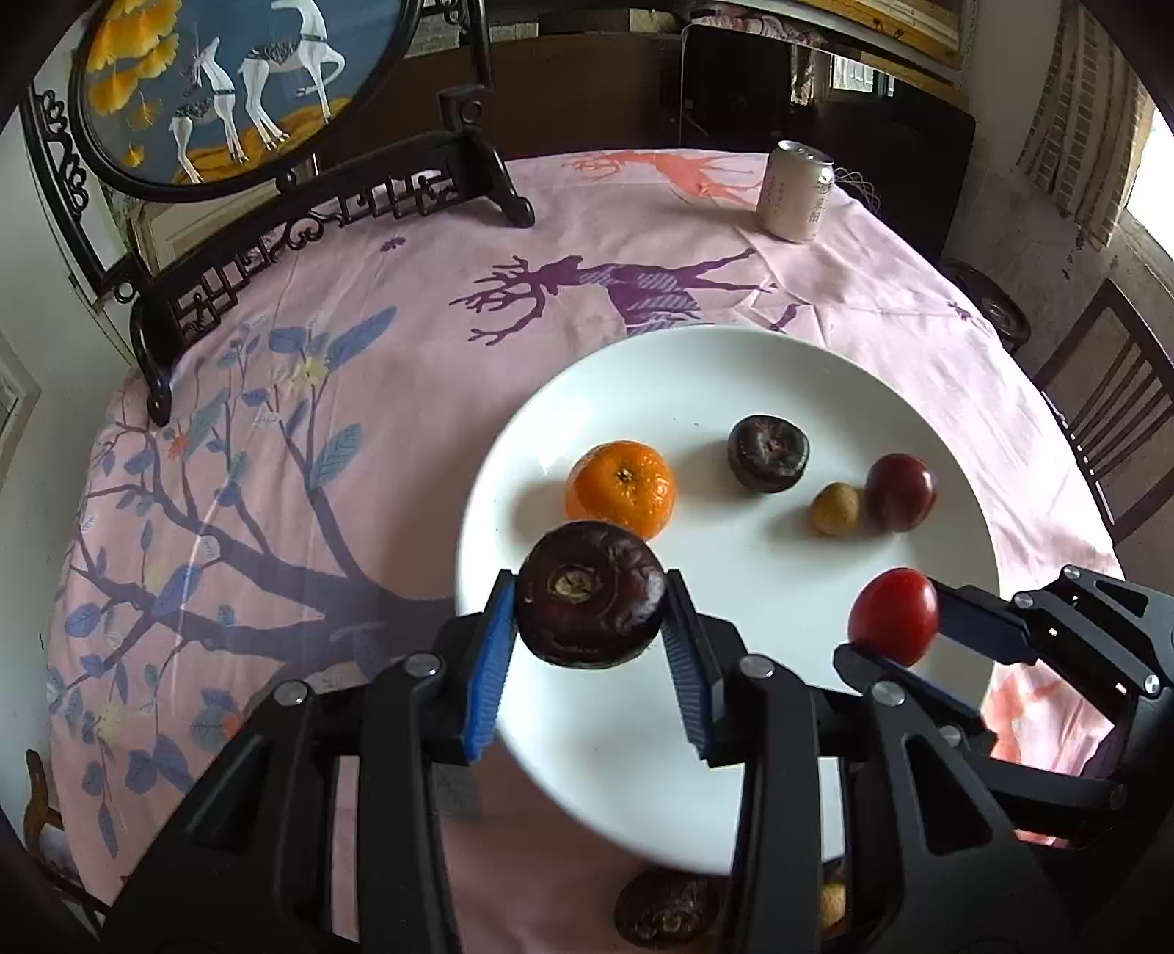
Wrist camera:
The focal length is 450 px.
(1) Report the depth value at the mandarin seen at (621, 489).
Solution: 6.7 in
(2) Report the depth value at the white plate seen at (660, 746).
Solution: 5.8 in
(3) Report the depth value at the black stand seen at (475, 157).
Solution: 13.2 in
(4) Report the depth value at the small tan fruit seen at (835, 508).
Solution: 7.1 in
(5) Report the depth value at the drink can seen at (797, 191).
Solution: 12.3 in
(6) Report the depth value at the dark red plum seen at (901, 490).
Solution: 6.8 in
